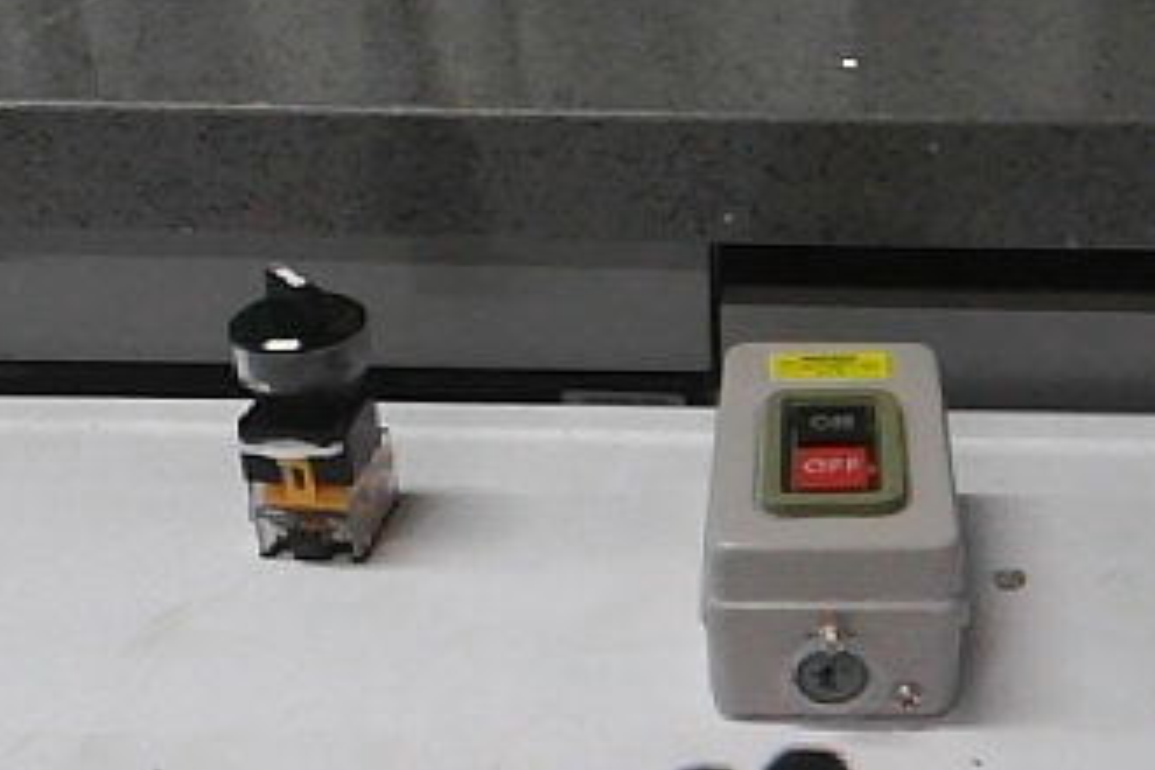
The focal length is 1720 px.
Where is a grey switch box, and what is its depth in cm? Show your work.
Pixel: (834, 533)
Edge pixels: (705, 532), (964, 532)
Apparent span = 964 - 705 = 259 px
Actual span ~ 5.7 cm
Distance = focal length * actual span / apparent span = 1720 * 5.7 / 259 = 37.9 cm
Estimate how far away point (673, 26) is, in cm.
55.9
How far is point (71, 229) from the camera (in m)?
0.51
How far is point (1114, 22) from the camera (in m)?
0.56
